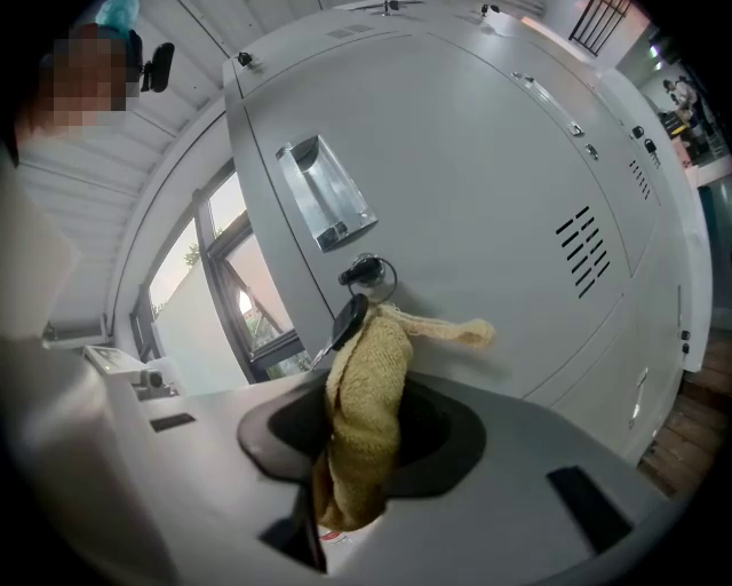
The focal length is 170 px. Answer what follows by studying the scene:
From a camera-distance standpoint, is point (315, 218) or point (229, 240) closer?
point (315, 218)

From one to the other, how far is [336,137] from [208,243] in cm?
148.3

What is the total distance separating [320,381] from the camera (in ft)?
0.248

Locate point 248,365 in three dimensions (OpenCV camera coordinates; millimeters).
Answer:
(-744, 491, 927)

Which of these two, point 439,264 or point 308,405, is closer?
point 308,405

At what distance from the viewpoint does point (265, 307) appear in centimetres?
112.8

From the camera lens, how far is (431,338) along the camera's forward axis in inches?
4.03

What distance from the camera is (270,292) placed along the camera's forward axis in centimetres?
110.1

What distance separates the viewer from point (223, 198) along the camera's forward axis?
111.4 centimetres

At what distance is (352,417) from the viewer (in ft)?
0.212

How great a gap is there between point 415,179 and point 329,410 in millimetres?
145

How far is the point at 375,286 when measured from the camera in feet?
0.355

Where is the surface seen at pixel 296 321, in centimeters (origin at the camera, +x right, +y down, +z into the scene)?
(-4.9, 2.3, 11.8)

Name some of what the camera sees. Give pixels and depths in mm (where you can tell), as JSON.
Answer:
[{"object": "grey locker door", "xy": [493, 171], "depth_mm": 94}, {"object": "recessed handle", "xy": [326, 193], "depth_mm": 113}, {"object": "black key", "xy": [348, 318]}, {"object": "yellow cloth", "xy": [366, 389], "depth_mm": 69}]

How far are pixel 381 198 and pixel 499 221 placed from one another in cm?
8.2

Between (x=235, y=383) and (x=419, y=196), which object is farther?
(x=235, y=383)

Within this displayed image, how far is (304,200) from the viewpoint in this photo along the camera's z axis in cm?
11.5

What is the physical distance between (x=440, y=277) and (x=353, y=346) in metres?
0.066
